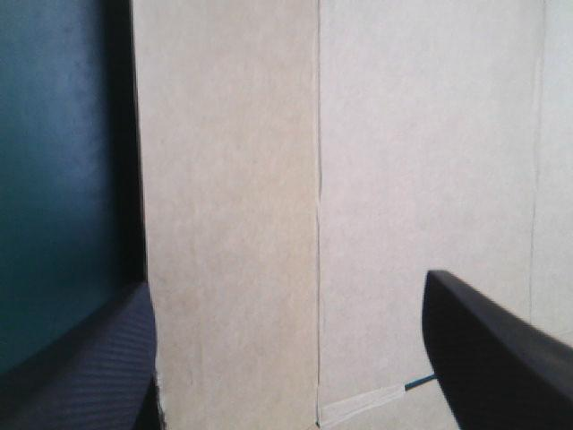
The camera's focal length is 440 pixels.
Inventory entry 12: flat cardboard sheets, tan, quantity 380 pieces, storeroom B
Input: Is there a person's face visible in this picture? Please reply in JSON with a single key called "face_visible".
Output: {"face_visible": false}
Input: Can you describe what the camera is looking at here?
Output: The view is mostly filled by a flat, pale tan surface with a thin seam running down it and a dark blue-green area along the left side. Two dark, blurry gripper fingers reach in from the lower corners. Near the bottom, a small slit or torn-looking strip shows a bit of dark blue.
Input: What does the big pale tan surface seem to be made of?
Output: It looks like cardboard or heavy paper.
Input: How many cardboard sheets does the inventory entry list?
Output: The entry lists 380 pieces.
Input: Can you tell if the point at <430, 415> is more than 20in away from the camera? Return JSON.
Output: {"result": false}
